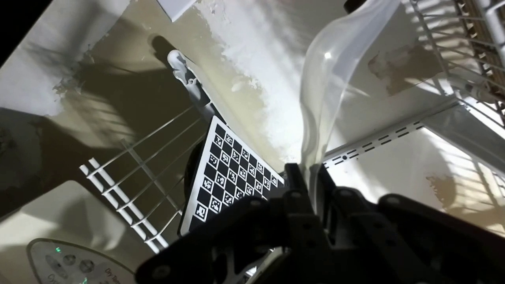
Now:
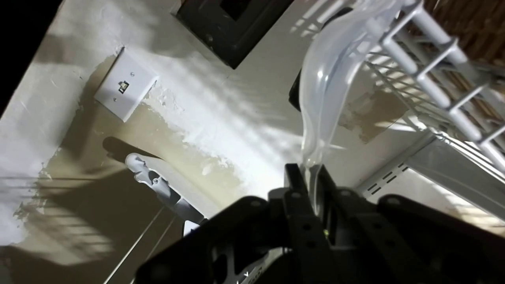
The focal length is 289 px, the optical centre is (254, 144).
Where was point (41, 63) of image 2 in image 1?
out of view
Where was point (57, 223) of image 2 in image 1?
[90, 106]
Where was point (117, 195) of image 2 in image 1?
[150, 92]
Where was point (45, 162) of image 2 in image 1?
[92, 45]
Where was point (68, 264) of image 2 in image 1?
[92, 146]
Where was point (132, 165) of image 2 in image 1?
[173, 61]
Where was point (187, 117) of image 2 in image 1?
[231, 31]
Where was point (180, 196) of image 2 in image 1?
[209, 100]
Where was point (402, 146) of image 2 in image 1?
[423, 106]
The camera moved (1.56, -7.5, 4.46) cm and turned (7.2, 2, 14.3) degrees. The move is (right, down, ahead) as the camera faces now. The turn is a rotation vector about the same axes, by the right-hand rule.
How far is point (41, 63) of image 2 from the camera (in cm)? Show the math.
In image 1: out of view, so can't triangulate
Depth: about 50.0 cm
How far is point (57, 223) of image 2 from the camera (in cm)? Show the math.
In image 1: (90, 106)
Lens distortion: small
Corrected for the turn = (90, 106) rotated by (-7.2, -2, -14.3) degrees = (77, 185)
Shift in y = 185 - 223 = -38 px
Pixels from centre = 185 - 144 = 41 px
Depth = (focal length * move down - pixels from centre * move ahead) / shift = (289 * (-7.5) - 41 * 4.46) / (-38) = (-2167.5 - 182.86) / (-38) = -2350.36 / (-38) = 61.9 cm
